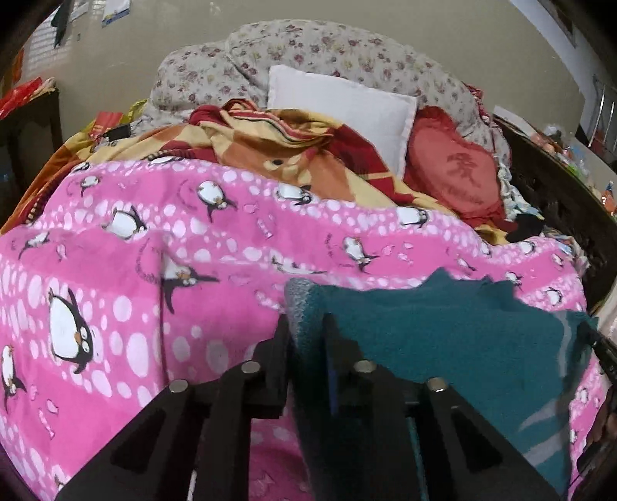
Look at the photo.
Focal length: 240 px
Query: Is the point at [240, 333] nearer to the camera than the white pillow @ [346, 112], or the other way round? Format: JSON
Result: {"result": "point at [240, 333]"}
Query: What is the depth value of the point at [375, 398] (cm)? Format: JSON
Result: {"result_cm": 6}
Query: quick q: the point at [292, 89] farther from cam than the pink penguin-print fleece blanket @ [154, 276]? Format: JSON
Result: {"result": true}
